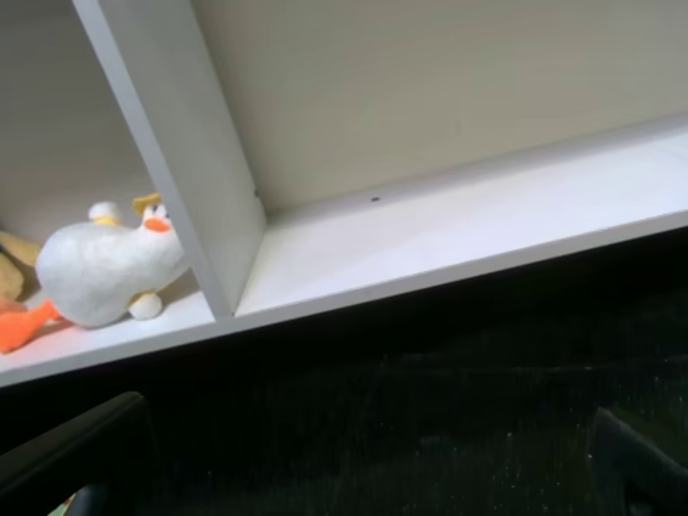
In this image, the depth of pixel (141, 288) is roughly 34.6 cm.
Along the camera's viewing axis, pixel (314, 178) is 48.6 cm out.
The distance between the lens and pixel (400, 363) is 37.5 cm.
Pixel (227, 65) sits 42.9 cm from the camera.
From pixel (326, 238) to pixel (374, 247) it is 5.6 cm.
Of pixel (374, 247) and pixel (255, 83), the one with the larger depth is pixel (255, 83).
